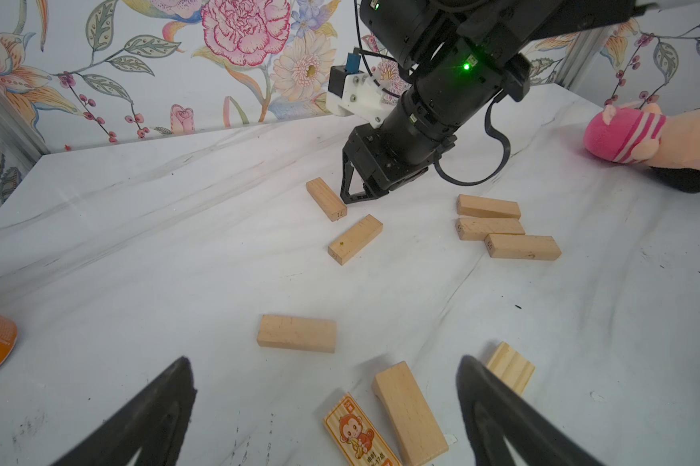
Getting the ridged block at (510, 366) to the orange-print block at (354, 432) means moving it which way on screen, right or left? left
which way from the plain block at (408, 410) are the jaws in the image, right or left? left
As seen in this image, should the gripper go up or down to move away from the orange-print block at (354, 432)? up
